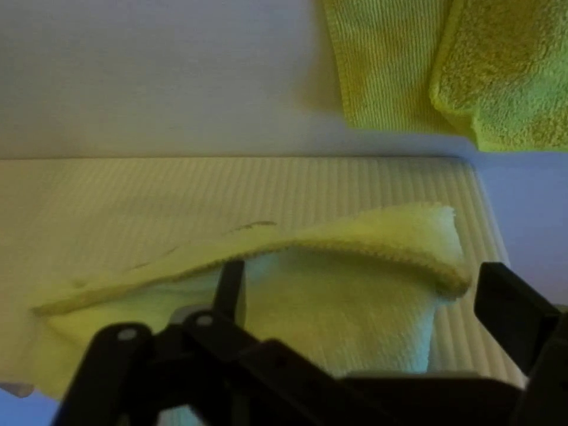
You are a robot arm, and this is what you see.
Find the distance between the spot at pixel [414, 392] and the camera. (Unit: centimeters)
It's about 9.1 cm away.
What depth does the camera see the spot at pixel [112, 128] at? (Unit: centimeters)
Its depth is about 28.7 cm.
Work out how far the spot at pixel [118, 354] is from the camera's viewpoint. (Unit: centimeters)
About 9.9 cm.
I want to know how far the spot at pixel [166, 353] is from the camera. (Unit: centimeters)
Looks like 11.0 cm.
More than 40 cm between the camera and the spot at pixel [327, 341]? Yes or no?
No
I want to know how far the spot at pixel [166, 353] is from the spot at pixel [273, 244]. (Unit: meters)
It's about 0.061 m.
